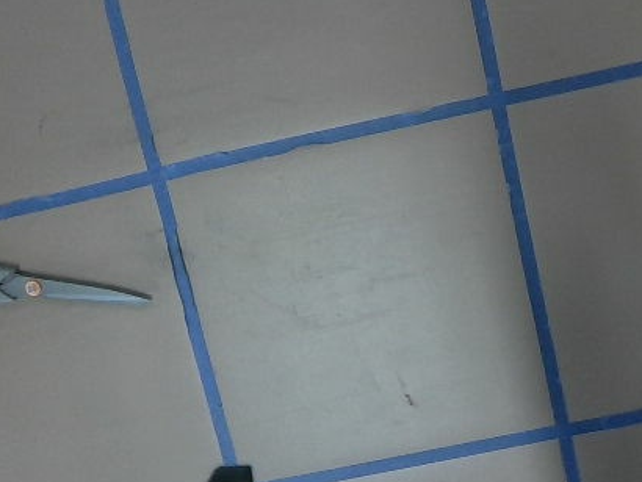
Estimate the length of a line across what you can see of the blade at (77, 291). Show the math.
Real size ≈ 10.4 cm
Edges: (4, 284), (149, 299)
Size in pixels = √((149 − 4)² + (299 − 284)²) = 146 px
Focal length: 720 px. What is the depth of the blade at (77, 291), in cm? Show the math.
Depth = focal length × real size / size in pixels = 720 × 10.4 / 146 = 51.3 cm
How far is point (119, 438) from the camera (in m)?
0.53
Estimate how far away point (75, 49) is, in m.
0.50
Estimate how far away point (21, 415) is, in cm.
53.2
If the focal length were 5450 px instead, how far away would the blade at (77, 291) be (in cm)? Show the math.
Depth = focal length × real size / size in pixels = 5450 × 10.4 / 146 = 388.2 cm
